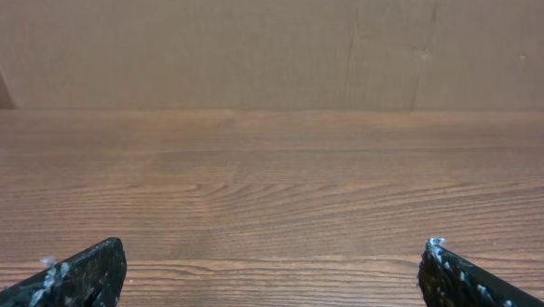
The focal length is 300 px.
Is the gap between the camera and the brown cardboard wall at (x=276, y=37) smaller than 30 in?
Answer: Yes.
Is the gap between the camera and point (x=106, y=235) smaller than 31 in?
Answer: Yes.
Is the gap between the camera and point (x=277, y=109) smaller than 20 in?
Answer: No.
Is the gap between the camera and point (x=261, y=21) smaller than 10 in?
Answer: No.
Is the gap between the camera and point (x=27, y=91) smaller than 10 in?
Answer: No.
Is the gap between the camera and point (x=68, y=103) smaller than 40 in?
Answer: Yes.
